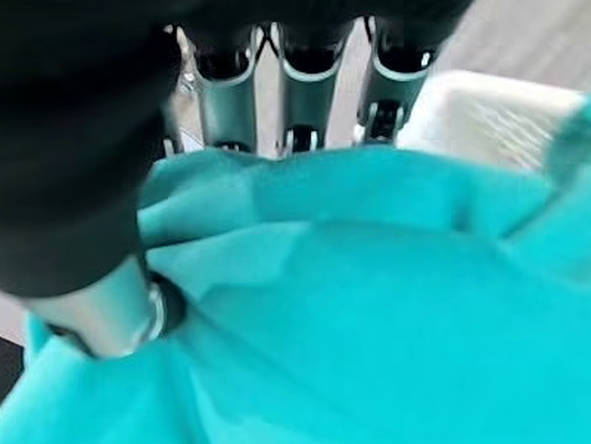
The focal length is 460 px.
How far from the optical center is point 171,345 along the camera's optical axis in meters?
0.10

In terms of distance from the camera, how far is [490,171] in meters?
0.13

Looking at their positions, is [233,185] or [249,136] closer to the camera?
[233,185]

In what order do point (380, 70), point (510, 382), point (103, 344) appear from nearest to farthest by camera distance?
point (103, 344) < point (510, 382) < point (380, 70)

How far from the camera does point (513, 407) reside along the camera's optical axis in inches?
4.04

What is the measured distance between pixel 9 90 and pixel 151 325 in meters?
0.05

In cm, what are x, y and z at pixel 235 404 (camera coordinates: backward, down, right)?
(-10.0, 4.0, -1.3)

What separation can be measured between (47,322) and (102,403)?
0.03 m

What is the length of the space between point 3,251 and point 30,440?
6.1 cm

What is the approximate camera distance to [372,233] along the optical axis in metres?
0.11

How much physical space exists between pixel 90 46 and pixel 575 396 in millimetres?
111

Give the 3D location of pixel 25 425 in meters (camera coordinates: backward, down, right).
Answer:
(-0.097, 0.045, -0.060)

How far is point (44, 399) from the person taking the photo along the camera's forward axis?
0.10m

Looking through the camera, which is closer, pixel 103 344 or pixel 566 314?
pixel 103 344

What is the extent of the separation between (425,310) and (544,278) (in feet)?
0.09

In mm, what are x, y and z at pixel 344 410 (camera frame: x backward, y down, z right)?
(-100, 40, 10)

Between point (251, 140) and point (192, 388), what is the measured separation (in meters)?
0.08

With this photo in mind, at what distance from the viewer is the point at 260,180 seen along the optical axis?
0.395 ft

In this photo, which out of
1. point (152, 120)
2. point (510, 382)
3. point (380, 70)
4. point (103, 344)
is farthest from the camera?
point (380, 70)

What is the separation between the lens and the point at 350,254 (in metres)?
0.11

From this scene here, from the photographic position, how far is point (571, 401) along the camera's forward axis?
10.3cm

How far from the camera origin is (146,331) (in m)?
0.09

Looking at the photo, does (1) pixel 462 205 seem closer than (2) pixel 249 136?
Yes
